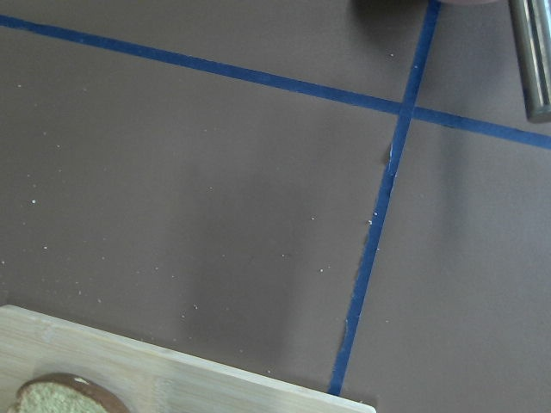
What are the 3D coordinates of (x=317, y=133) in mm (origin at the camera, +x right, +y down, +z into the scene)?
(34, -60, 333)

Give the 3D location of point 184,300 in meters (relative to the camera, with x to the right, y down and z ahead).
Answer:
(-0.079, 0.082, 0.342)

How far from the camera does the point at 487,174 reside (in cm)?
31.8

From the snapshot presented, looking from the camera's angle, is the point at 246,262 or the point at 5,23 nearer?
the point at 246,262

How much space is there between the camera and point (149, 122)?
1.143 ft

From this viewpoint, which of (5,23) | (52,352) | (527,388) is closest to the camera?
(527,388)

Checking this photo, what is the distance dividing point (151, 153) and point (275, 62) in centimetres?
13.3

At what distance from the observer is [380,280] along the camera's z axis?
0.325m

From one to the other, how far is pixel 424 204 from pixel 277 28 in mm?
191

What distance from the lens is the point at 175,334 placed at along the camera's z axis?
342 millimetres

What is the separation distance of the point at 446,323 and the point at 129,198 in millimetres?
285

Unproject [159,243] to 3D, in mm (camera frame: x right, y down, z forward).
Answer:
(-101, 34, 345)

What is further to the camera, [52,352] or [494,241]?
[52,352]

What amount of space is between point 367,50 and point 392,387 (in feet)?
0.908

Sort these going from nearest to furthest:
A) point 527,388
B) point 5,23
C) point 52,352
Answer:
point 527,388 < point 52,352 < point 5,23

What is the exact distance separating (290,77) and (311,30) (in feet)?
0.139

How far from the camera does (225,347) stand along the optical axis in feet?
1.106

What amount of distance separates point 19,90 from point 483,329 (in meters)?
0.450

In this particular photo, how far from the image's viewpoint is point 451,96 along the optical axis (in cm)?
32.2

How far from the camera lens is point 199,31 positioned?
0.345m

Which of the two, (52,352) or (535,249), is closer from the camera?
(535,249)

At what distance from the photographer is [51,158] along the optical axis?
0.357 m

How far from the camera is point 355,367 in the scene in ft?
1.066
